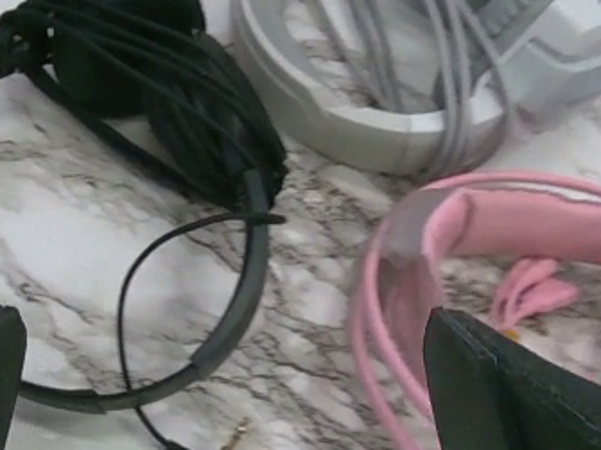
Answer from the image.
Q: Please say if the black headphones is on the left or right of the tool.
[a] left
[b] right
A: a
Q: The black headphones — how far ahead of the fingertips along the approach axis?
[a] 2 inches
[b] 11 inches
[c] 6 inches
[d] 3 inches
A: c
